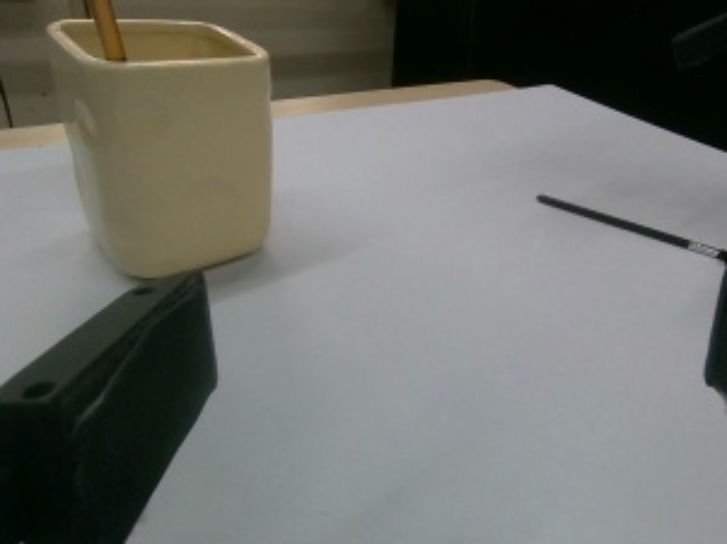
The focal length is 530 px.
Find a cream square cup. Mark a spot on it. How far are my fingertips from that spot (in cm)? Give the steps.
Where the fingertips would meet: at (453, 288), depth ≈ 11.4 cm
Cream square cup: at (165, 112), depth ≈ 22.0 cm
Forward = object depth − fingertip depth = 22.0 − 11.4 = 10.6 cm
Right of the fingertips ≈ -11.3 cm
Down from the fingertips ≈ -6.7 cm
Total distance = √(forward² + right² + down²) = √(10.6² + (-11.3)² + (-6.7)²) = 16.9 cm
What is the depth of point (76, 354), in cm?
6.2
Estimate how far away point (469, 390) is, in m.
0.235
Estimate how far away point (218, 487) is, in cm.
18.2
